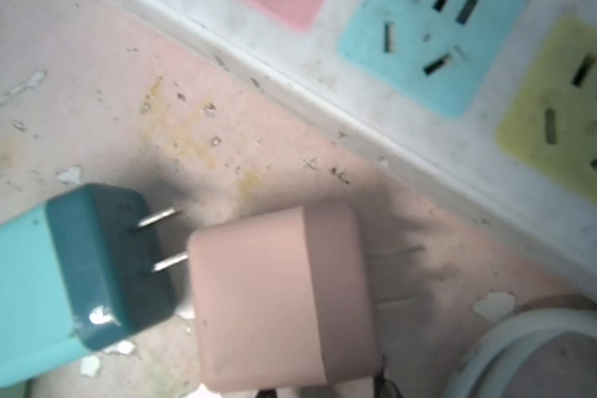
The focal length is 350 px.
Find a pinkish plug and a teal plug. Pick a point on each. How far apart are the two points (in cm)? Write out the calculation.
Pinkish plug: at (280, 297), depth ~ 8.6 cm
Teal plug: at (53, 281), depth ~ 9.1 cm
Offset across the image ~ 6.0 cm
Depth offset = 9.1 - 8.6 = 0.5 cm
Distance = sqrt(offset across the image**2 + depth offset**2) = sqrt(6.0**2 + 0.5**2) = 6.0 cm
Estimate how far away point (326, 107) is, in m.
0.087
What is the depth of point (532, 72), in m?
0.082
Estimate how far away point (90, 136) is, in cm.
12.3
